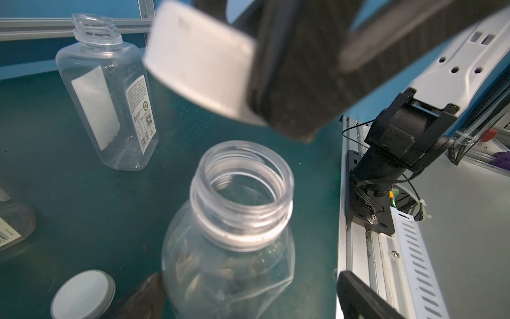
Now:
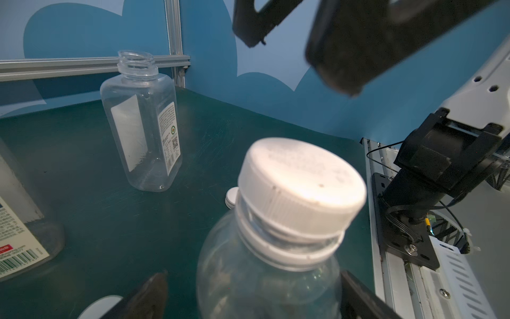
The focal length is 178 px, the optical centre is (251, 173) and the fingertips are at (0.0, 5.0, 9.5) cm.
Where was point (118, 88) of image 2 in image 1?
[77, 59]
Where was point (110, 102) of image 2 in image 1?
[70, 74]
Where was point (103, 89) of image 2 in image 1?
[60, 60]
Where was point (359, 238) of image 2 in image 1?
[329, 210]
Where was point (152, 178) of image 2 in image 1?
[127, 157]
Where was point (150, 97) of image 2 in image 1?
[115, 70]
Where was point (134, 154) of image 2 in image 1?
[103, 131]
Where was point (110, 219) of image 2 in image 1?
[85, 199]
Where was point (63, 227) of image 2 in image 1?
[33, 208]
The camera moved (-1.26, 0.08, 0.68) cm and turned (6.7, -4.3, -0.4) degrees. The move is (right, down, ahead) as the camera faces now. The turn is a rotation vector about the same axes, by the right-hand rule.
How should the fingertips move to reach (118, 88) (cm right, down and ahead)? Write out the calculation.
Same point in image 1: (77, 59)
Lens distortion: small
With the camera's turn undone = (77, 59) rotated by (-6.7, 4.3, 0.4) degrees = (111, 91)
Disparity in x = 111 - 118 = -7 px, too small to triangulate
Estimated depth ~ 18.0 cm
Right of the camera ~ -13.4 cm
Down from the camera ~ -8.0 cm
Offset = (right, down, depth) - fingertips = (-13.4, -8.0, 18.0) - (0.0, 5.0, 9.5) = (-13.4, -13.0, 8.5) cm
Between the fingers? no
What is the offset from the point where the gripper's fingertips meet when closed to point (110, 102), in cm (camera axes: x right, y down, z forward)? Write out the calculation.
Same point in image 1: (70, 74)
Lens distortion: small
With the camera's turn undone = (70, 74) rotated by (-6.7, 4.3, 0.4) degrees = (104, 104)
Disparity in x = 104 - 110 = -6 px, too small to triangulate
Estimated depth ~ 18.3 cm
Right of the camera ~ -14.4 cm
Down from the camera ~ -6.8 cm
Offset = (right, down, depth) - fingertips = (-14.4, -6.8, 18.3) - (0.0, 5.0, 9.5) = (-14.4, -11.8, 8.8) cm
Between the fingers? no
